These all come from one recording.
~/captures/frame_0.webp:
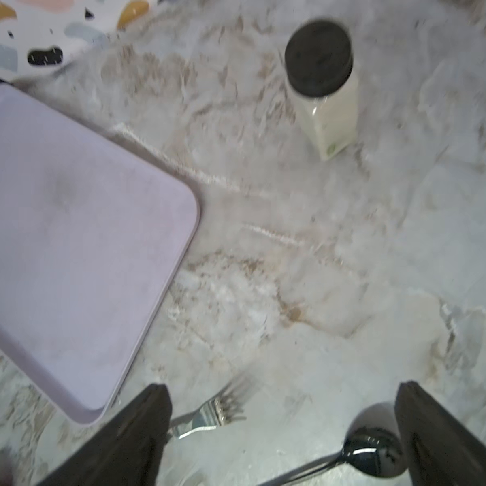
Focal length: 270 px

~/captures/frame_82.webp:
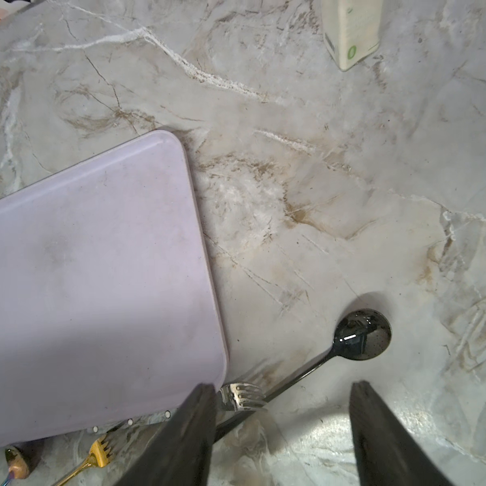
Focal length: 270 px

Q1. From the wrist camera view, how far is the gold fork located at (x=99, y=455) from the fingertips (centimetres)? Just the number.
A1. 31.7

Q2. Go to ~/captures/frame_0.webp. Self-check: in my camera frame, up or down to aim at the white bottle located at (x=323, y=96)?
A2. up

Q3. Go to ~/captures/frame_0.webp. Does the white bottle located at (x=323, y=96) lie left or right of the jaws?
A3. right

